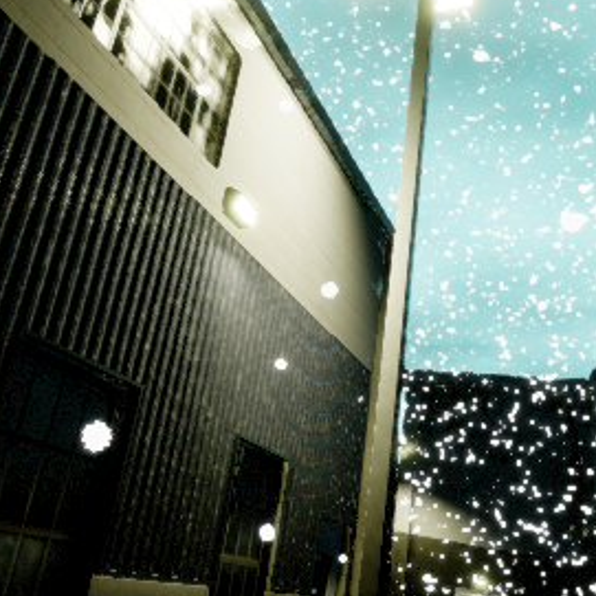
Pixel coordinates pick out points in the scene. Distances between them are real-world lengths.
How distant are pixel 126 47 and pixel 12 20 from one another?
1.56 m

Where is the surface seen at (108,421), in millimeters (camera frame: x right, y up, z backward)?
(-1642, -1044, -6005)

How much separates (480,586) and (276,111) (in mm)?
43276

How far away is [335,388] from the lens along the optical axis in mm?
10678

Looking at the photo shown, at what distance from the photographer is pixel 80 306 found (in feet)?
17.8

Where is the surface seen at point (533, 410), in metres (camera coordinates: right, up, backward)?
(14.99, -7.06, -48.16)

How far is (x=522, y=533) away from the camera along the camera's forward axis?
45856mm

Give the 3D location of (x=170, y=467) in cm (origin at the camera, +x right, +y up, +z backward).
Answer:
(-122, -156, -663)

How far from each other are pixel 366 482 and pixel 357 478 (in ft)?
0.75

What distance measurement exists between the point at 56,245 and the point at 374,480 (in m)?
3.64

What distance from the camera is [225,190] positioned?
24.7 ft

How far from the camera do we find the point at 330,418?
34.5 feet

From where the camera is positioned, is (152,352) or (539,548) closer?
(152,352)

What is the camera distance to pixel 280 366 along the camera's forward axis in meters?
7.74

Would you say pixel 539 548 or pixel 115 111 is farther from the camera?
pixel 539 548

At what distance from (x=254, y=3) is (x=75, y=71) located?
3.26 m

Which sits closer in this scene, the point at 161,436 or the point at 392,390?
the point at 161,436

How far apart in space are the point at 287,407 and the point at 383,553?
9.17 feet

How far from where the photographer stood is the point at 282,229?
29.3ft

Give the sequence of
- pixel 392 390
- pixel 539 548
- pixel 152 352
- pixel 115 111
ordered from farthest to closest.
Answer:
pixel 539 548, pixel 392 390, pixel 152 352, pixel 115 111

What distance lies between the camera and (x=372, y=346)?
12.4 meters

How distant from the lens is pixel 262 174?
27.5ft

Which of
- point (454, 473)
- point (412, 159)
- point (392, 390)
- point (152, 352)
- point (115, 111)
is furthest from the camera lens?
point (454, 473)
